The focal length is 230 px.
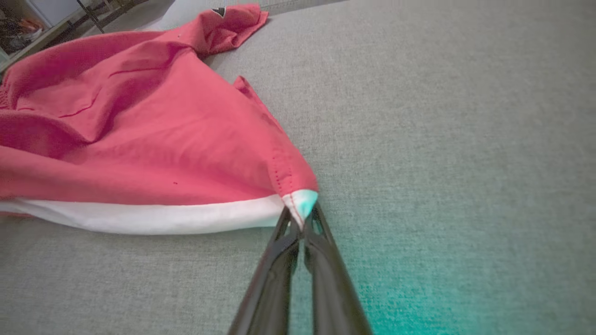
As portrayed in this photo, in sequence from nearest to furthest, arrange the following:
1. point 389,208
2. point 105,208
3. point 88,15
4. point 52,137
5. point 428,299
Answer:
point 428,299 < point 389,208 < point 105,208 < point 52,137 < point 88,15

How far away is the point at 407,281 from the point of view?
9.8 cm

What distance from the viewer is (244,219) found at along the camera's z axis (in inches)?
4.48

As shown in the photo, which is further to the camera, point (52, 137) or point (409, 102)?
point (52, 137)

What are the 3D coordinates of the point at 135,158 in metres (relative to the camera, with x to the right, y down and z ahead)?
(-0.110, -0.019, 0.153)

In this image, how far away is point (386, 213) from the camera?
113 mm

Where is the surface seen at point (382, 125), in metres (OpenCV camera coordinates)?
(0.051, -0.037, 0.140)

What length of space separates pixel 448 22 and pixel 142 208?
10.99 inches

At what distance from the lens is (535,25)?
176 millimetres

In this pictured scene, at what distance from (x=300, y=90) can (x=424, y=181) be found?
109 mm

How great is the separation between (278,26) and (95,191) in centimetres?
23.6

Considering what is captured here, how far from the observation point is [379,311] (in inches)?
3.71

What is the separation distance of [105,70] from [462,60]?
11.19 inches

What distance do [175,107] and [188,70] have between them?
0.035 meters

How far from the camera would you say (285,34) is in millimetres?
234

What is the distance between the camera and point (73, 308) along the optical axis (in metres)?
0.121

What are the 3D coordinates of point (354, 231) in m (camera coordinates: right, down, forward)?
(0.027, 0.022, 0.112)

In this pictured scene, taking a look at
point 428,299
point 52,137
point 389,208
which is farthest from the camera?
point 52,137

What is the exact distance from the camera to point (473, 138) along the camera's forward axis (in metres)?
0.125

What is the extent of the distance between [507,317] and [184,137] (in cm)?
18.4

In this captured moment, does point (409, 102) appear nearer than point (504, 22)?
Yes

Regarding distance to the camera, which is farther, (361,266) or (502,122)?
(502,122)

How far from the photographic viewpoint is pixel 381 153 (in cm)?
13.0
